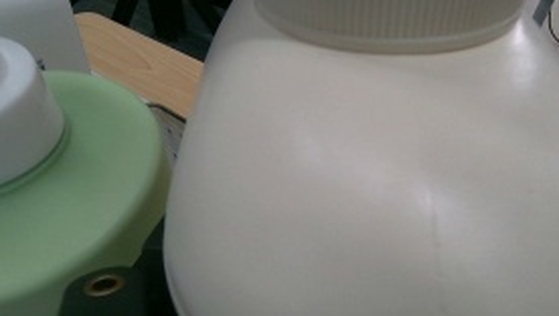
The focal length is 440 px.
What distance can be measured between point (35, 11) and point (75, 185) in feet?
0.29

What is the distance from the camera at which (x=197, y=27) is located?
1.67m

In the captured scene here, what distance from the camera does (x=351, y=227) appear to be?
0.187ft

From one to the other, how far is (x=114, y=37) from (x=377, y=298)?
497mm

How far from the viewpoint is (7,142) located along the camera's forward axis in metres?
0.10

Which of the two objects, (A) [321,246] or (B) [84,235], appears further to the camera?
(B) [84,235]

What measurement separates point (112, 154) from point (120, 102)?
21mm

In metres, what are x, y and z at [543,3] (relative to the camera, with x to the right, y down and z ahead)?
(0.822, -0.482, 1.316)

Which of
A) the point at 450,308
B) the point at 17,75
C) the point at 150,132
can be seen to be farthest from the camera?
the point at 150,132

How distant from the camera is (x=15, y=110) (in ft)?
0.32

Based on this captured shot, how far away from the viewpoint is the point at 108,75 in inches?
17.67

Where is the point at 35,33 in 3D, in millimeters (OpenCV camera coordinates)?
(-87, -45, 166)

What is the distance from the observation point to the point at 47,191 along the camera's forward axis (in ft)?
0.35

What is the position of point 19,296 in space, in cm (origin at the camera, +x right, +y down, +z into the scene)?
(-5.6, 3.0, 9.8)

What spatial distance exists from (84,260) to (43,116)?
0.114 feet

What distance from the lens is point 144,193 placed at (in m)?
0.11

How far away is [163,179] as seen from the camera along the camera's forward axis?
0.12 m

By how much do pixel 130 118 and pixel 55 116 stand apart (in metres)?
0.02

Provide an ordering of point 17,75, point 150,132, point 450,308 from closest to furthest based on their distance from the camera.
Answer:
1. point 450,308
2. point 17,75
3. point 150,132

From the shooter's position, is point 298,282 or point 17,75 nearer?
point 298,282

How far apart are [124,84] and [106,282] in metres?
0.39

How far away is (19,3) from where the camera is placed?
16.1 cm

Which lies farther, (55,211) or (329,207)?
(55,211)
